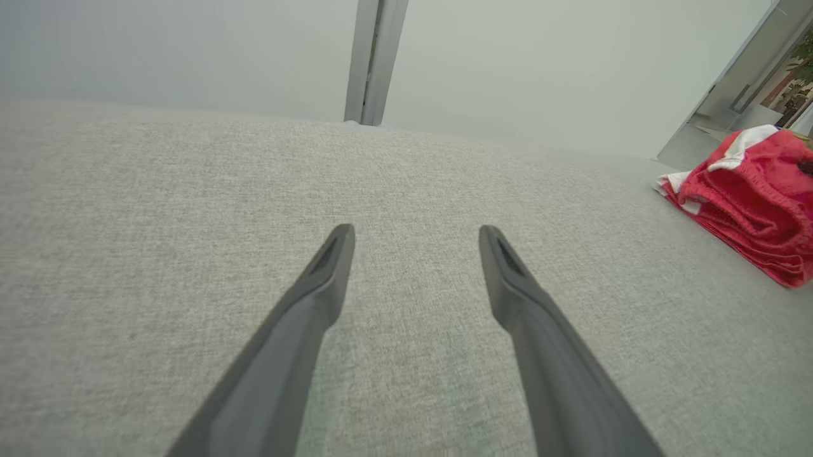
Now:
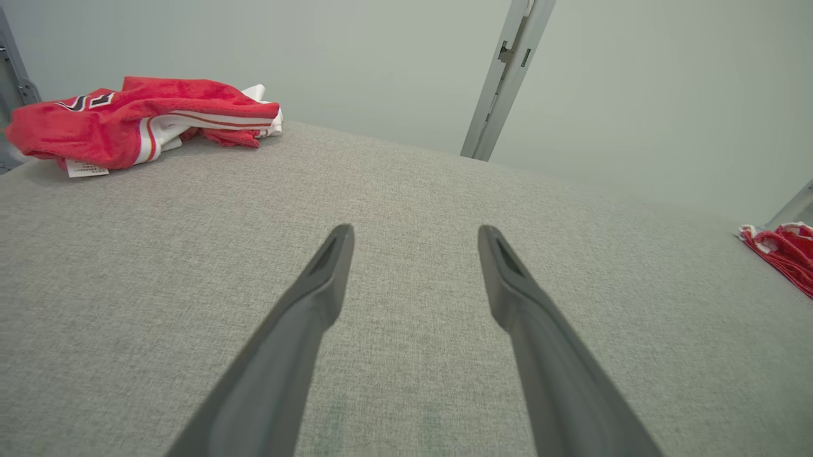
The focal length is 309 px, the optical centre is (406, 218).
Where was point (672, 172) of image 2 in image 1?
[572, 115]
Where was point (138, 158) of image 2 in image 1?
out of view
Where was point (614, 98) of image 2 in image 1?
[511, 33]
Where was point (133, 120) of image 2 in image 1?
out of view
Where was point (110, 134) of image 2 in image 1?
out of view
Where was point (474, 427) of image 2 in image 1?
out of view
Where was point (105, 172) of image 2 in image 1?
out of view
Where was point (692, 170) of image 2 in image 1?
[590, 111]
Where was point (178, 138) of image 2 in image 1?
out of view
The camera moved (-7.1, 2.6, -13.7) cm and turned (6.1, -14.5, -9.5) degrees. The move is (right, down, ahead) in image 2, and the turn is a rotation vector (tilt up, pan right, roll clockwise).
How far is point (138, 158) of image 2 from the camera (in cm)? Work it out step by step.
Same point in image 1: out of view, so can't triangulate
Depth by eye: about 25.9 cm
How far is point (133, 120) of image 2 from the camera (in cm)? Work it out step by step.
Same point in image 1: out of view, so can't triangulate
Depth by eye: about 25.2 cm
